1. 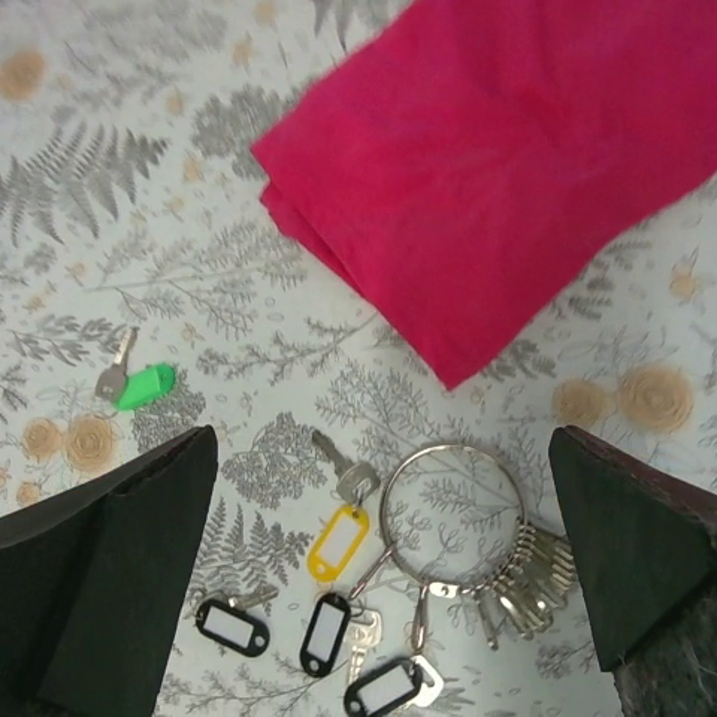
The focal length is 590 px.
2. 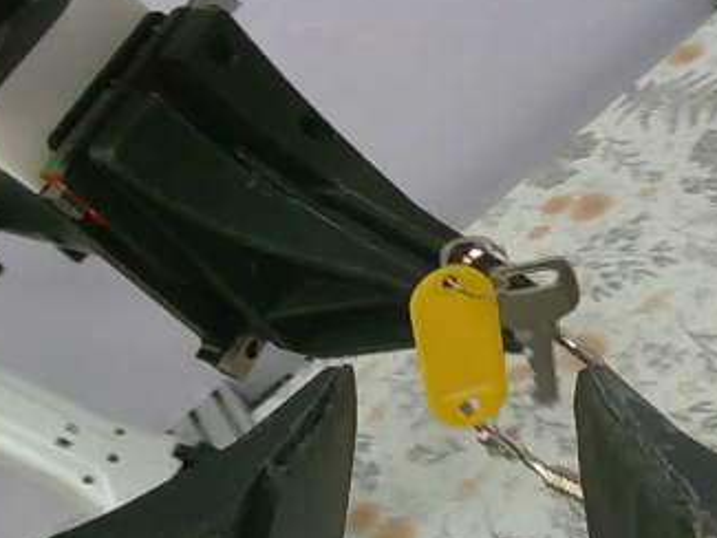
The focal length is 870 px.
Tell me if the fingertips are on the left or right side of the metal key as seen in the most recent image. left
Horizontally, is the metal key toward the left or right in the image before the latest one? left
